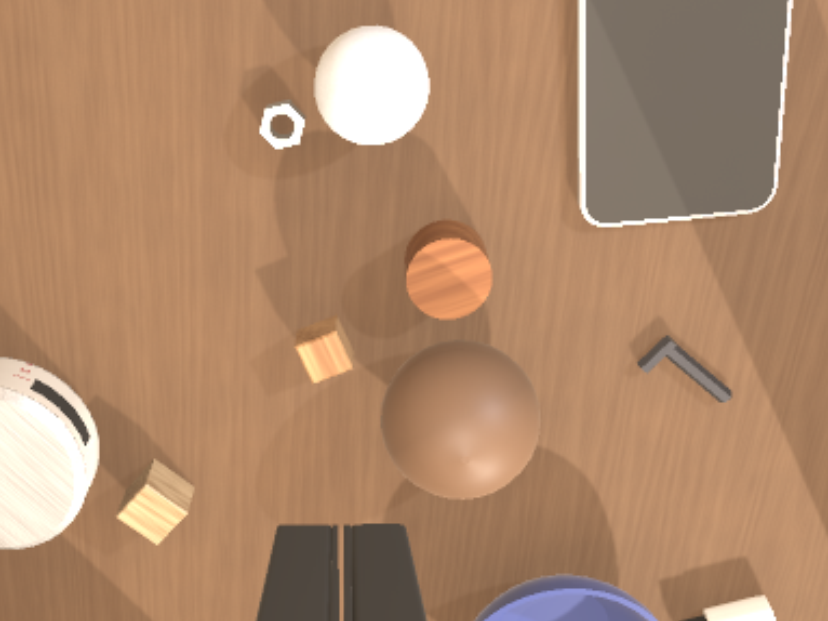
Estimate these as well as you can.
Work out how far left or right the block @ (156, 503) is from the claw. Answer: 8.3 cm to the left.
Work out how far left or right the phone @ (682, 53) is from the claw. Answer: 12.8 cm to the right.
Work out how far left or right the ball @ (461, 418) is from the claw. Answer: 4.7 cm to the right.
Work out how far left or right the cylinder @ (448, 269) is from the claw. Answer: 4.3 cm to the right.
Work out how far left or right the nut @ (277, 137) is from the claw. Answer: 2.5 cm to the left.
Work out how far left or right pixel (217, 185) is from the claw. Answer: 5.1 cm to the left.
